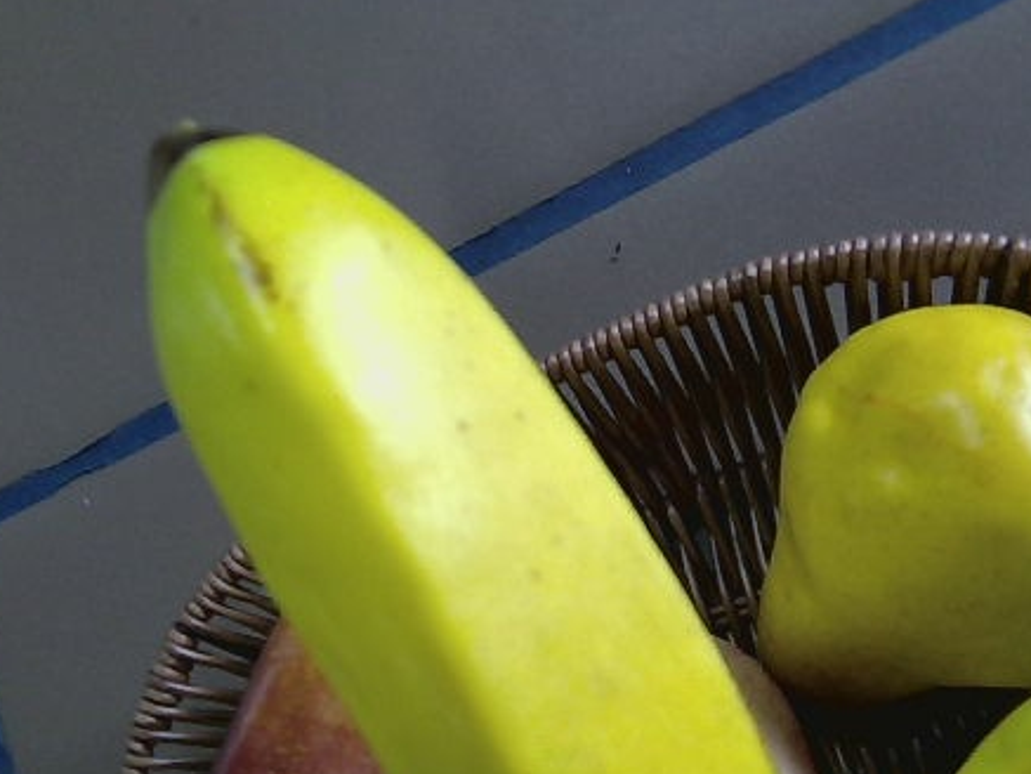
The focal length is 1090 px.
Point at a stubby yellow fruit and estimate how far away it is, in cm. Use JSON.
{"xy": [980, 515], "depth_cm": 18.2}
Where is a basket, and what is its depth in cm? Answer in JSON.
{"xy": [683, 388], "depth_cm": 25.3}
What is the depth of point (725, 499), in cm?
26.8
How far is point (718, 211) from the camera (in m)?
0.284
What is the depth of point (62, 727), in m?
0.341
